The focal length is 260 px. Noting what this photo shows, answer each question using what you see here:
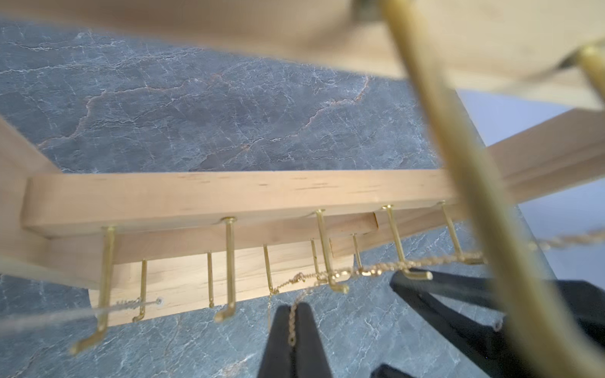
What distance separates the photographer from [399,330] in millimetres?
313

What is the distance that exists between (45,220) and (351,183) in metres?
0.12

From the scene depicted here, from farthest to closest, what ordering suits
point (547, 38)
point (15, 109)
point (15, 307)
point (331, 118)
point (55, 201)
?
point (331, 118)
point (15, 109)
point (15, 307)
point (55, 201)
point (547, 38)

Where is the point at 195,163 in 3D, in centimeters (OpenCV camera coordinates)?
(-11.9, -2.7, 27.7)

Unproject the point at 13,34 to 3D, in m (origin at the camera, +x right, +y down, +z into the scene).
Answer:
(-0.303, -0.151, 0.242)

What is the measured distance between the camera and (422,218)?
179 mm

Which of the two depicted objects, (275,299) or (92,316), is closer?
(92,316)

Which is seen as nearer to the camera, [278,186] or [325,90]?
[278,186]

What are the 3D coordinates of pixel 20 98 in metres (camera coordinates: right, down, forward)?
(-0.274, -0.082, 0.228)

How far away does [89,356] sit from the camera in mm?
198

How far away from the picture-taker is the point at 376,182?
0.428ft

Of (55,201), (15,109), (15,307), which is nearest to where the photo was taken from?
(55,201)

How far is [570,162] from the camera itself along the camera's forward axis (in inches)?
4.78

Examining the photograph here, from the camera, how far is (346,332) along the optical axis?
286mm

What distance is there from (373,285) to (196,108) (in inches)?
11.40

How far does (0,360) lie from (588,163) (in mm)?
368

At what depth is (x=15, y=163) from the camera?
75 mm

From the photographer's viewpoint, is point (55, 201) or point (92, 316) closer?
point (55, 201)

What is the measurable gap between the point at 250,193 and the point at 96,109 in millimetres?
258

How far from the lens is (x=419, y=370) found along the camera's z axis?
307mm

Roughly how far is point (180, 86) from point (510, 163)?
31.9 centimetres

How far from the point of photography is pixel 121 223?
0.284 feet

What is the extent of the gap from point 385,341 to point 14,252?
0.32m
